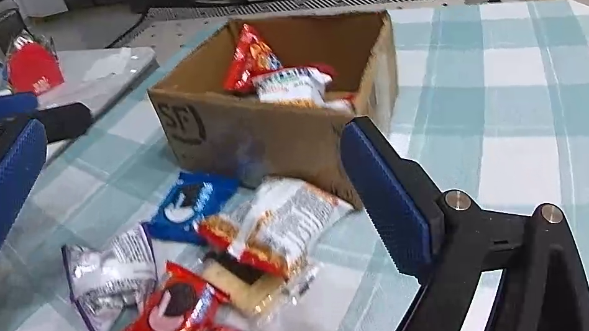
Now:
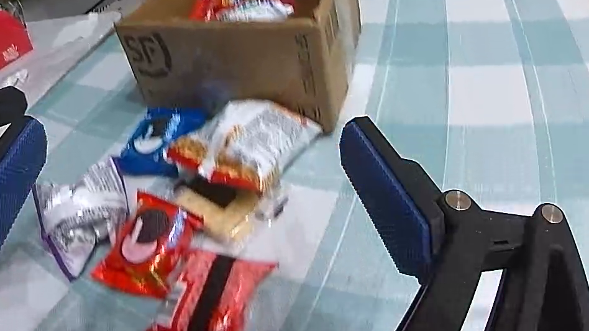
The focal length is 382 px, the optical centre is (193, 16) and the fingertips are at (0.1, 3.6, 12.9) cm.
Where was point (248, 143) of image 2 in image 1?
[279, 228]
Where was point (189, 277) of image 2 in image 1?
out of view
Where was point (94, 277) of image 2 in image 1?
out of view
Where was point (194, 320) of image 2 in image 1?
out of view
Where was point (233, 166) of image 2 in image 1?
[262, 250]
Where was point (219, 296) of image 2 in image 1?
out of view
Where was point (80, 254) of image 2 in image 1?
[108, 319]
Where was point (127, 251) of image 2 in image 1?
[154, 322]
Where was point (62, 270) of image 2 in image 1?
[89, 330]
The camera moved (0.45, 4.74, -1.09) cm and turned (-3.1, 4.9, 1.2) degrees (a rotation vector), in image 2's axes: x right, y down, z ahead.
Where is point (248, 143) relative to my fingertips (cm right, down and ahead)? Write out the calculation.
In image 1: (279, 228)
Lens distortion: too large to triangulate
Estimated depth: about 26.5 cm
Right of the camera: about 4.0 cm
Down from the camera: about 9.2 cm
From the fingertips = (right, down, depth) - fingertips = (4.0, 9.2, 26.5) - (0.1, 3.6, 12.9) = (3.9, 5.6, 13.6) cm
Would the fingertips close on that exact spot? no
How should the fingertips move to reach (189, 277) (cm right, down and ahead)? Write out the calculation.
In image 1: out of view, so can't triangulate
Estimated depth: about 20.1 cm
Right of the camera: about -0.3 cm
Down from the camera: about 16.5 cm
From the fingertips = (right, down, depth) - fingertips = (-0.3, 16.5, 20.1) - (0.1, 3.6, 12.9) = (-0.4, 12.9, 7.2) cm
Would the fingertips close on that exact spot? no
